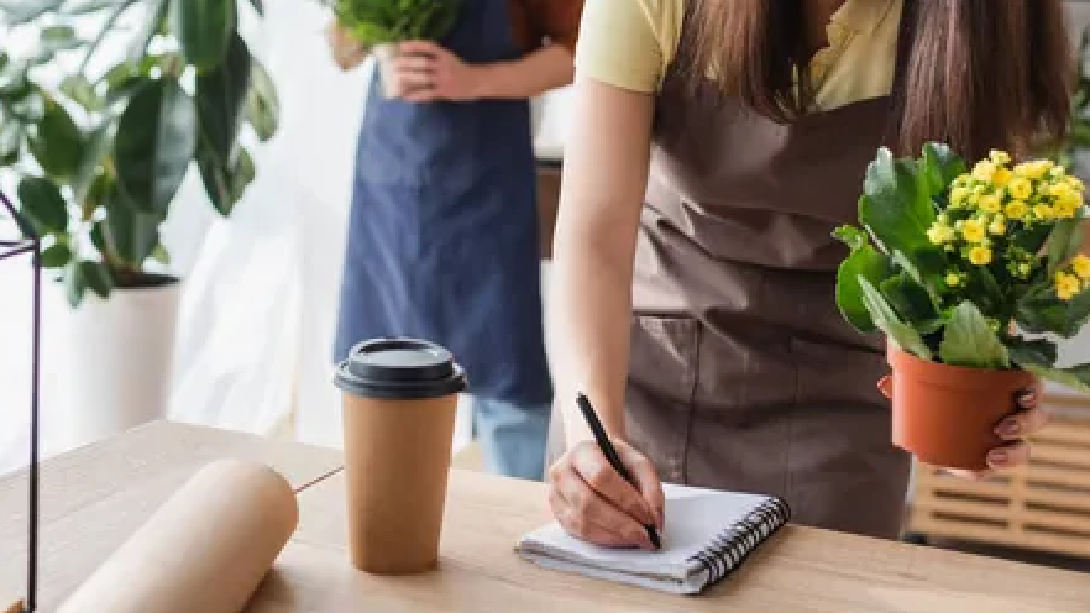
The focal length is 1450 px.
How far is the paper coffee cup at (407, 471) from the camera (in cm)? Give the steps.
Edges: (392, 338), (415, 574)
True size: about 16.2 cm
Apparent size = sqrt((415 - 392)^2 + (574 - 338)^2) = 237 px
Distance = focal length * true size / apparent size = 1450 * 16.2 / 237 = 99.1 cm
